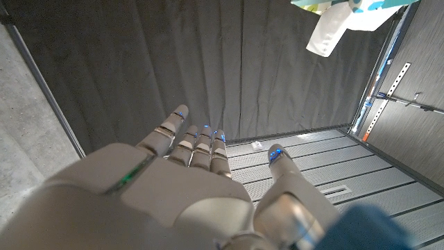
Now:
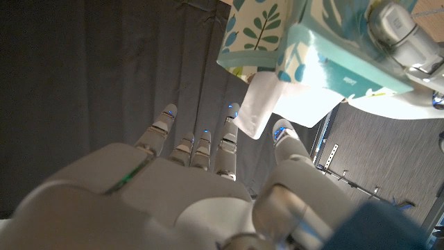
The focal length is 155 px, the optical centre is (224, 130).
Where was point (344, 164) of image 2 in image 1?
[417, 85]
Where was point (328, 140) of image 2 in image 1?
[395, 60]
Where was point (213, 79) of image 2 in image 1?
[253, 14]
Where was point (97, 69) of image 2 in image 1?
[152, 34]
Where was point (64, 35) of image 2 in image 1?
[122, 9]
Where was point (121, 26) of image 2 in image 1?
out of view
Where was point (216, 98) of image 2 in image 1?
[259, 36]
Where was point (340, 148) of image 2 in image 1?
[414, 66]
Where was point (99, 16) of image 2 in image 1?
out of view
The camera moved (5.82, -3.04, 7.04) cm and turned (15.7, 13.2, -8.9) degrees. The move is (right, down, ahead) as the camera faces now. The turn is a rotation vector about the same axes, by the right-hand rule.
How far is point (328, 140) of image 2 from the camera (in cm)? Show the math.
Same point in image 1: (395, 60)
Lens distortion: small, but non-square pixels can throw off triangulation
Depth ≈ 199.4 cm
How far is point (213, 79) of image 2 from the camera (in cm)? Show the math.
Same point in image 1: (253, 14)
Lens distortion: small, but non-square pixels can throw off triangulation
Depth ≈ 65.6 cm
